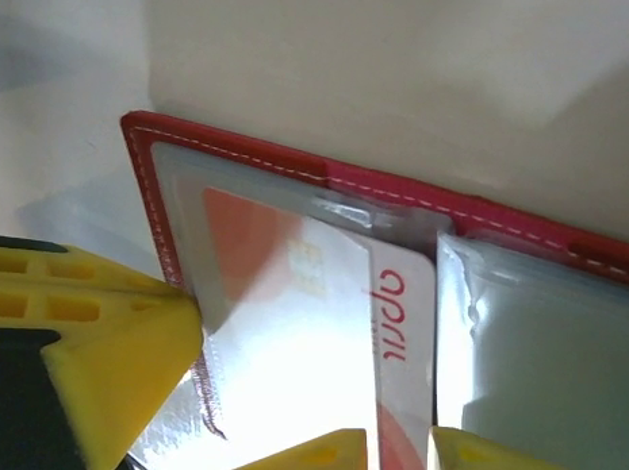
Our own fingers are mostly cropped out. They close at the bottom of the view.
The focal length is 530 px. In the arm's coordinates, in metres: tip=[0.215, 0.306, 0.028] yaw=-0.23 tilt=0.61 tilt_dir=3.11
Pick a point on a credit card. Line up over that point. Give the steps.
Credit card: pixel (315, 346)
Where the gripper would land: (431, 414)
Offset right in the image ≈ -0.029 m
Offset up in the image ≈ 0.002 m
Image right, in the arm's axes = (cos(yaw), sin(yaw)) = (cos(-0.23), sin(-0.23)) = (0.974, -0.228)
Image up, in the arm's axes = (-sin(yaw), cos(yaw)) = (0.228, 0.974)
Move = offset right × image right + offset up × image up = -0.029 × (0.974, -0.228) + 0.002 × (0.228, 0.974) = (-0.028, 0.009) m
Target = tip + move = (0.215, 0.306) + (-0.028, 0.009) = (0.187, 0.315) m
Length of the move = √((-0.028)² + 0.009²) = 0.029 m
Lined up before the move (within 0.02 m)? 0.029 ≥ 0.02, so no
